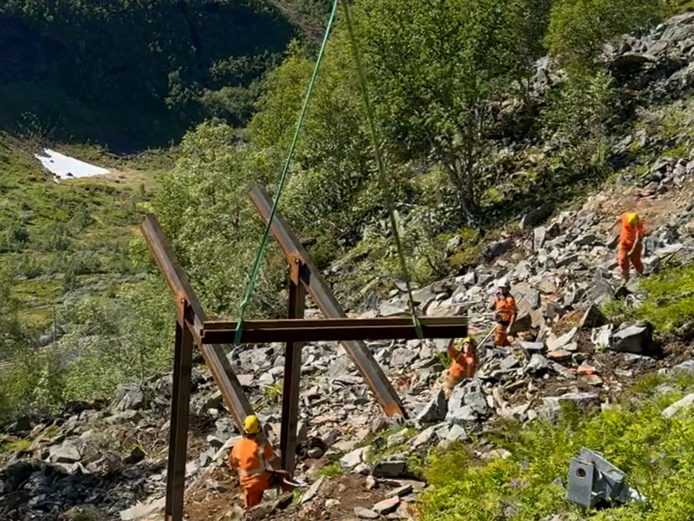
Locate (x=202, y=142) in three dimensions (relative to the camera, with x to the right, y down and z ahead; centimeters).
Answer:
(-622, -506, 3503)

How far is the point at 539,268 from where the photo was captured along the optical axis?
20.5 metres

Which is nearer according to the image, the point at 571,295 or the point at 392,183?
the point at 571,295

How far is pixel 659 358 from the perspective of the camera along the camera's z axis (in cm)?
1173

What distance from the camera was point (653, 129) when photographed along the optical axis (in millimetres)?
30151

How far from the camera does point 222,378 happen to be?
10730 millimetres

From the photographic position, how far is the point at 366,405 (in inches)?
592

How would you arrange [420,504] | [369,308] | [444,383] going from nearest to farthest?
[420,504] < [444,383] < [369,308]

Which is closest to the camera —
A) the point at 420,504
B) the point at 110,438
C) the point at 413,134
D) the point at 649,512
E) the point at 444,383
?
the point at 649,512

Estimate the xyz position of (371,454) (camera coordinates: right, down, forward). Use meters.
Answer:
(0.32, 2.54, 10.70)

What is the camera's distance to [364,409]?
583 inches

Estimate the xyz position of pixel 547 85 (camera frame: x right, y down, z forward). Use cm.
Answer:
(1024, -890, 4156)

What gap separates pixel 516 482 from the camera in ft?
24.2

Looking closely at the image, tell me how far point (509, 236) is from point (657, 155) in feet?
19.3

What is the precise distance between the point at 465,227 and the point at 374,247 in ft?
12.7

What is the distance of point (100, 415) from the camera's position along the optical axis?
25.1 meters

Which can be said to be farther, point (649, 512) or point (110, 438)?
point (110, 438)

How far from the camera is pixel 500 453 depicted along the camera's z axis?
367 inches

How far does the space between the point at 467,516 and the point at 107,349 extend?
2991 centimetres

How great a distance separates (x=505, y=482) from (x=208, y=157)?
2913 cm

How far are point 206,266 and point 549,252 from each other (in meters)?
13.7

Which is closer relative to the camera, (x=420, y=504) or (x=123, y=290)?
(x=420, y=504)

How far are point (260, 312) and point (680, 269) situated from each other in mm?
16042
